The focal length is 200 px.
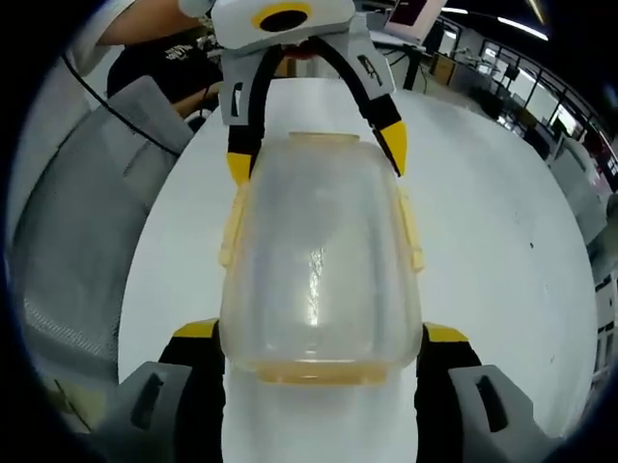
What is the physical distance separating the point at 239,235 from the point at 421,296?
0.543 ft

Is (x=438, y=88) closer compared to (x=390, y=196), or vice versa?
(x=390, y=196)

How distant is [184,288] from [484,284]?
325 millimetres

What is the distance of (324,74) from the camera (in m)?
1.64

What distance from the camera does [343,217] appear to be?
120mm

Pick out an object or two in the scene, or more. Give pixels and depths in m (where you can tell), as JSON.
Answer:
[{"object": "container", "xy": [319, 265], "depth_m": 0.105}, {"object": "grey chair", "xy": [87, 241]}, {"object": "bench", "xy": [492, 231], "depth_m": 0.209}]

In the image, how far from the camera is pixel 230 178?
23.6 cm

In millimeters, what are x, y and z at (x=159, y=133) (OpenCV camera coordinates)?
(-257, -167, 230)

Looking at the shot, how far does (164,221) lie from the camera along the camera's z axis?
0.668 feet

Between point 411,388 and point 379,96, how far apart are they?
0.23 m

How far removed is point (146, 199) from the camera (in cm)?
22.8

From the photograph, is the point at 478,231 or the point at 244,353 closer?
the point at 244,353

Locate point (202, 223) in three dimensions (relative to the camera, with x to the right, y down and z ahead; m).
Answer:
(-0.128, -0.013, 0.203)

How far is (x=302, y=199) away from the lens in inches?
5.02

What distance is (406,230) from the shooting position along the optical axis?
119mm

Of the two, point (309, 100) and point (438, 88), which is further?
point (438, 88)

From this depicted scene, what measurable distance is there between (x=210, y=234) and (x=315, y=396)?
0.610 feet

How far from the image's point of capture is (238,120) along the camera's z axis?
0.415 ft
